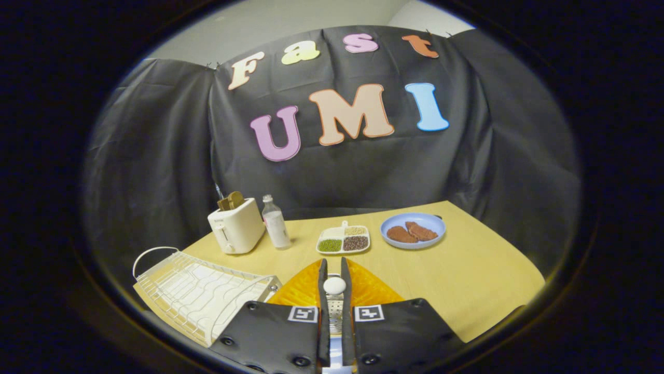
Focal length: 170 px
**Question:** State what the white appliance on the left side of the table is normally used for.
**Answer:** Toasting bread

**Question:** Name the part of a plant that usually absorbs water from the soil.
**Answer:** The roots

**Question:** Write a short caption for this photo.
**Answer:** A gripper facing a table of food items

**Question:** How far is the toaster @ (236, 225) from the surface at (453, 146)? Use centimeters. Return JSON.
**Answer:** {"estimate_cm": 99.0}

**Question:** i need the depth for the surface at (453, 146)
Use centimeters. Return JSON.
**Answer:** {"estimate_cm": 65.1}

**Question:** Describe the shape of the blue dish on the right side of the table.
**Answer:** The blue dish is round.

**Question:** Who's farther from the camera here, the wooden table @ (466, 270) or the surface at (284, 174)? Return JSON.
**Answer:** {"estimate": "surface at (284, 174)"}

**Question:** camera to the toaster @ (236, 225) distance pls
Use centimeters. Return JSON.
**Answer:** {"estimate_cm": 47.5}

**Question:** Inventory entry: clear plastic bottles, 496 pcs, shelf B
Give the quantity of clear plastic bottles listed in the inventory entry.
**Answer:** The entry lists 496 pieces.

